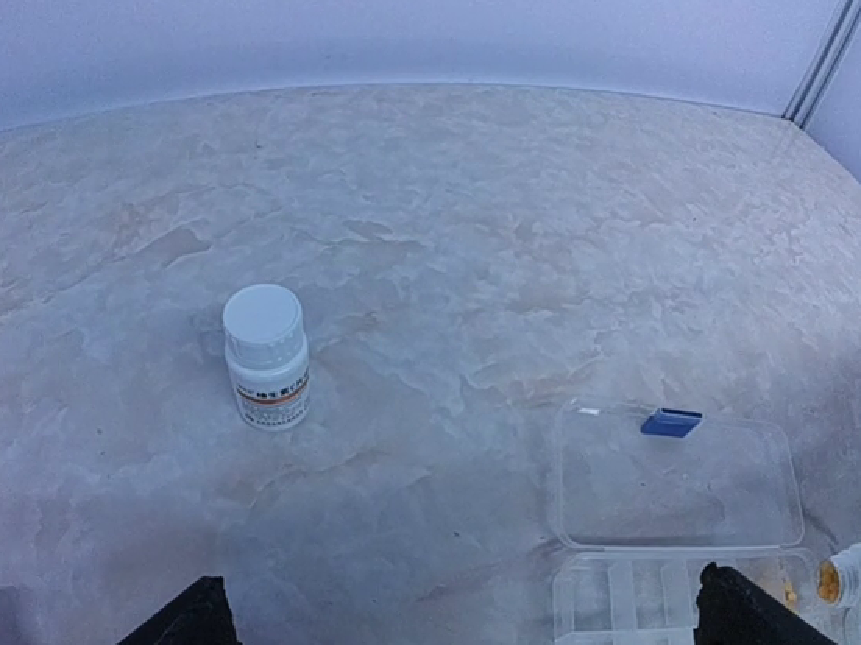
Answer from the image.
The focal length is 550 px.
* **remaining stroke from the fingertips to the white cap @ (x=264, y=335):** 10.2 centimeters
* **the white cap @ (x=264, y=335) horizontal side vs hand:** left
